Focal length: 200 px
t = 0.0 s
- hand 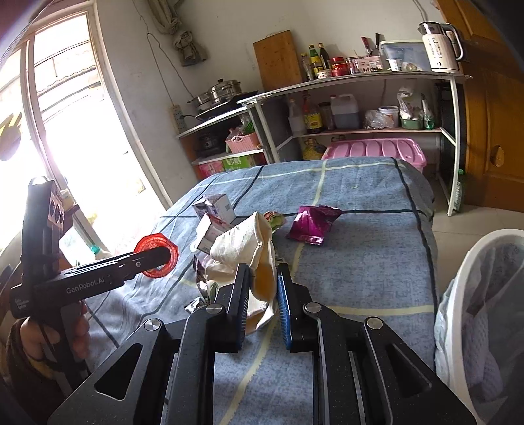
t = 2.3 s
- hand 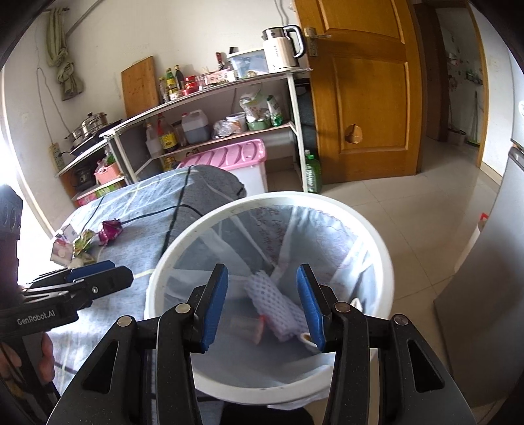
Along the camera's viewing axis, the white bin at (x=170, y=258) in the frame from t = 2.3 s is 22.2 cm out.
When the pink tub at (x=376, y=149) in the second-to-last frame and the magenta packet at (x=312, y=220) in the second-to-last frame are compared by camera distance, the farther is the pink tub.
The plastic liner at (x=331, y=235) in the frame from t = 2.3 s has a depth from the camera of 24.4 cm.
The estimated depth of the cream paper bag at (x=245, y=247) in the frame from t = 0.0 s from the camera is 13.6 cm.
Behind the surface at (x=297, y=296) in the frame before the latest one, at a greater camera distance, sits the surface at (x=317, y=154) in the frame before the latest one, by 114.4 cm.
